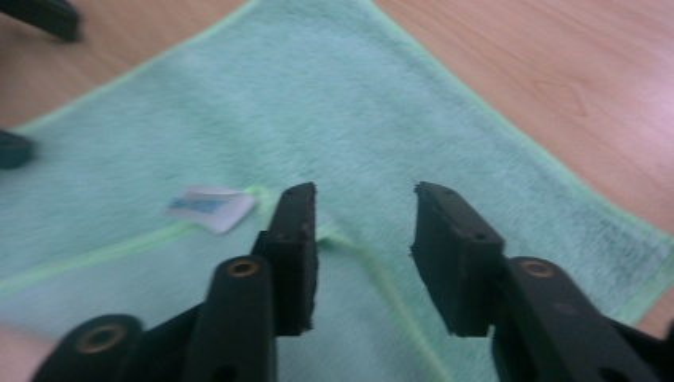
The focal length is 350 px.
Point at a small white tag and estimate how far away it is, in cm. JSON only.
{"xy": [212, 206], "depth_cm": 16.1}
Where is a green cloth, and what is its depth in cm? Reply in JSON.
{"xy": [302, 96], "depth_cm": 18.7}
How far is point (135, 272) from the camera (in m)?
0.15
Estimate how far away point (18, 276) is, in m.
0.15
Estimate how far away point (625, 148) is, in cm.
16.8
